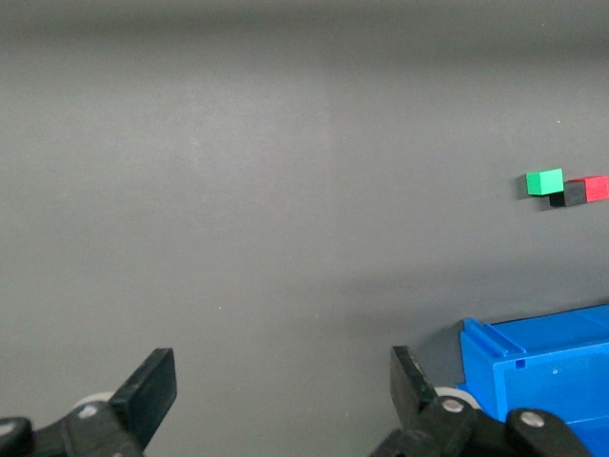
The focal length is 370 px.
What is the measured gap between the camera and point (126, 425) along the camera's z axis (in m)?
0.113

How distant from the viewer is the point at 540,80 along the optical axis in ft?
1.867

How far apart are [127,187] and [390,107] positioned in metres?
0.428

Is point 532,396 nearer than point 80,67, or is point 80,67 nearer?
point 80,67

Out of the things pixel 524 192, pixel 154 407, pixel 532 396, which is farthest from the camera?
pixel 532 396

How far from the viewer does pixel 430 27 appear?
0.555 metres

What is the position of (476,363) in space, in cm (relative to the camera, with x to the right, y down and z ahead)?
(25.6, 19.8, 55.6)

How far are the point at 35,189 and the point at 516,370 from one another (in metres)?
0.841

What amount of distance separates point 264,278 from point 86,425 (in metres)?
0.502

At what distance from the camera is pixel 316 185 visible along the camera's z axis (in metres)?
0.583

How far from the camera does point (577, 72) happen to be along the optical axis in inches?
22.40

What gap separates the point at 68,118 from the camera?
0.561 meters

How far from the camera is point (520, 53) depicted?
1.847 ft

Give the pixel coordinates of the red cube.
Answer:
[597,188]

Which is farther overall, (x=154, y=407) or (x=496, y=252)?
(x=496, y=252)

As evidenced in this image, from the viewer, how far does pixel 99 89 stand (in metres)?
0.557

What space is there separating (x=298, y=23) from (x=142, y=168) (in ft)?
1.070

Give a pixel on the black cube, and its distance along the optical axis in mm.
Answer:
(573,194), 558 mm

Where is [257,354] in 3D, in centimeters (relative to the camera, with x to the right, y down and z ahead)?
(-8.4, 20.4, 61.7)

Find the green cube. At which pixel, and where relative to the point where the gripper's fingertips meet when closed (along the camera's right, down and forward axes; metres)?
(544, 182), offset (0.370, -0.138, 0.390)
